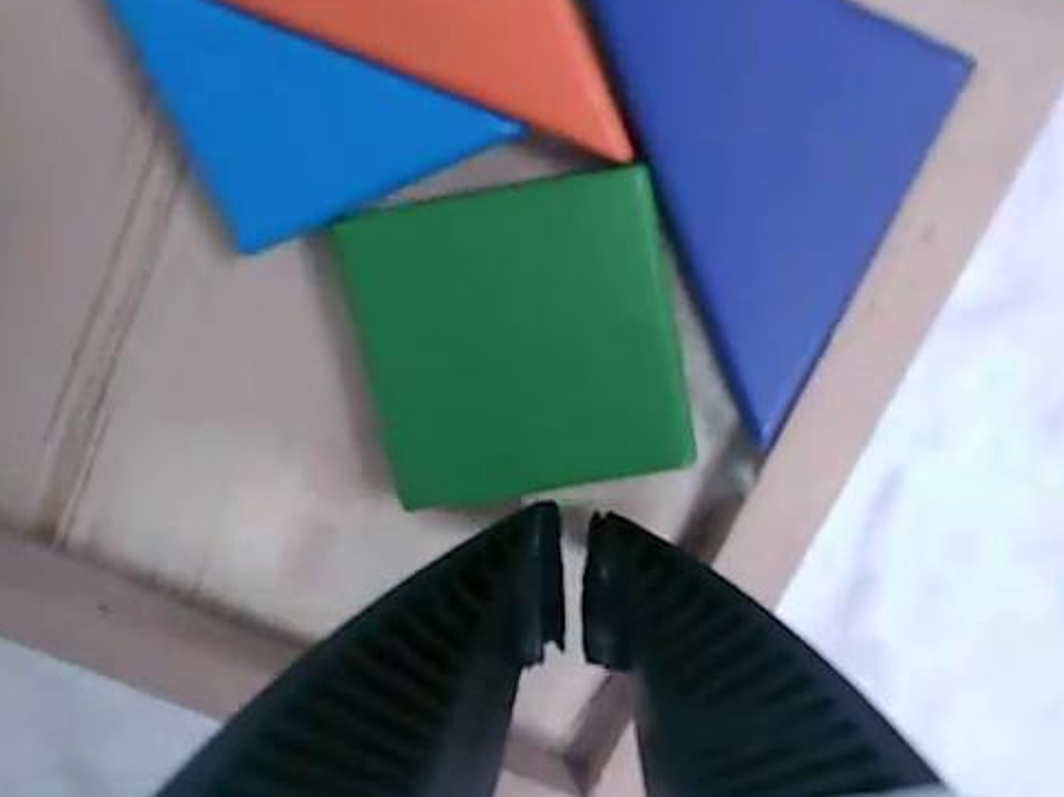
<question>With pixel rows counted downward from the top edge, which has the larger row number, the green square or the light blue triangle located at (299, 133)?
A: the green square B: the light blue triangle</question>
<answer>A</answer>
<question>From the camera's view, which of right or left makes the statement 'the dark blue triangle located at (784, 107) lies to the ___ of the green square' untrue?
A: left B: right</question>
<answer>A</answer>
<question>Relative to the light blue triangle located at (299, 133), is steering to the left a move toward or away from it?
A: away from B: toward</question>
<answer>B</answer>
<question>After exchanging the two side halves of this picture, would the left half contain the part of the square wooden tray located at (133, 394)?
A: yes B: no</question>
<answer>B</answer>
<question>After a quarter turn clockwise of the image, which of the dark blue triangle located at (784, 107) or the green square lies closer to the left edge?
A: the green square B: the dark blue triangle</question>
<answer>A</answer>
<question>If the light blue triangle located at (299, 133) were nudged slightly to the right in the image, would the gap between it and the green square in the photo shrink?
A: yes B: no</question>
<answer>A</answer>
